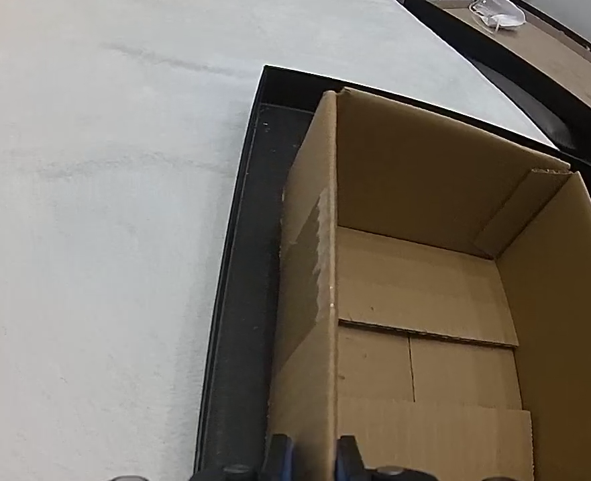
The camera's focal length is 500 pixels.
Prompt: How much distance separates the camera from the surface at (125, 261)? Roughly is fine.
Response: 11 in

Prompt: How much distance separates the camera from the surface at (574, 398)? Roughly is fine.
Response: 9 in

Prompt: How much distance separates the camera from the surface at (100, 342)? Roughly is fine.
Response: 10 in

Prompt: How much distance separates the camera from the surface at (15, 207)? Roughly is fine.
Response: 11 in

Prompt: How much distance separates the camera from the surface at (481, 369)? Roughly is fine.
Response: 10 in

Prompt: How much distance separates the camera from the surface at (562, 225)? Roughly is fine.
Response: 10 in

